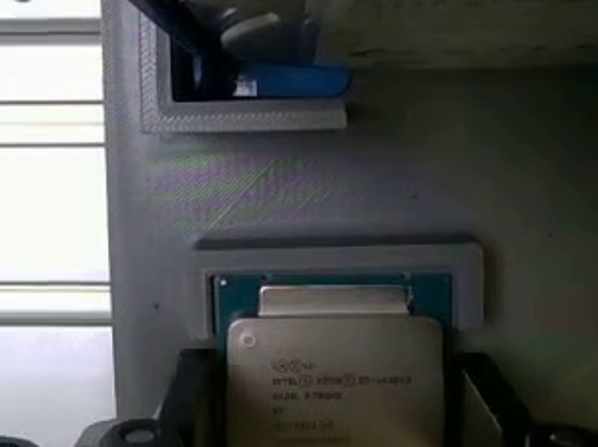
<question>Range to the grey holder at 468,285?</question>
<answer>15.3 centimetres.</answer>
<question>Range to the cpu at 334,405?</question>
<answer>15.1 centimetres.</answer>
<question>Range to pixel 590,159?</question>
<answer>16.2 centimetres.</answer>
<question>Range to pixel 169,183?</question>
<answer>16.0 centimetres.</answer>
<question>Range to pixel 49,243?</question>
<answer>16.8 centimetres.</answer>
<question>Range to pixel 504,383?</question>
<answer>14.0 centimetres.</answer>
